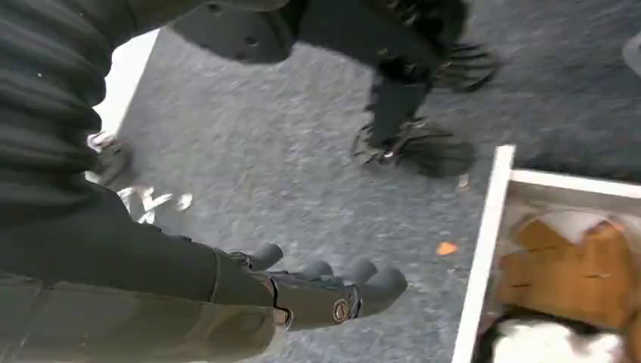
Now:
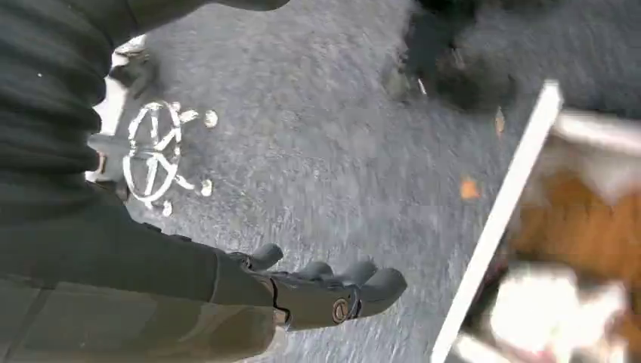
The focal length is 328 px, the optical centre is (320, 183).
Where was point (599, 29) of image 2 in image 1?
[530, 100]
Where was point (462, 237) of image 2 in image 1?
[447, 296]
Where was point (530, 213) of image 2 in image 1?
[508, 265]
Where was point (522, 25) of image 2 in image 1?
[467, 100]
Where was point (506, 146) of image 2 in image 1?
[473, 204]
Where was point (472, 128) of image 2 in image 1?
[439, 191]
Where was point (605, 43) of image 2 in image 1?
[537, 111]
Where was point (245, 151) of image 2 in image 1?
[220, 230]
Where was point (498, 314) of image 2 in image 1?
out of view
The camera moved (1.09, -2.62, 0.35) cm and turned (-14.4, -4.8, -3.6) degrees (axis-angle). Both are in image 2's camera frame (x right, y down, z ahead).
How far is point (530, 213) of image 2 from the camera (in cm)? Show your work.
Same point in image 1: (508, 265)
Lens distortion: small
With the camera's turn undone = (508, 265) rotated by (14.4, 4.8, 3.6) degrees = (536, 196)
Disparity in y = 196 - 213 = -17 px
Pixels from centre = 196 - 183 = 13 px
Depth = (focal length * move down - pixels from centre * move ahead) / disparity = (328 * (-2.62) - 13 * 0.35) / (-17) = (-859.36 - 4.55) / (-17) = -863.91 / (-17) = 50.8 cm
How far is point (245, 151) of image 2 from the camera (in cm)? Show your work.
Same point in image 1: (220, 230)
Lens distortion: small
With the camera's turn undone = (220, 230) rotated by (14.4, 4.8, 3.6) degrees = (250, 142)
Disparity in y = 142 - 151 = -9 px, too small to triangulate
Depth ≈ 96.1 cm
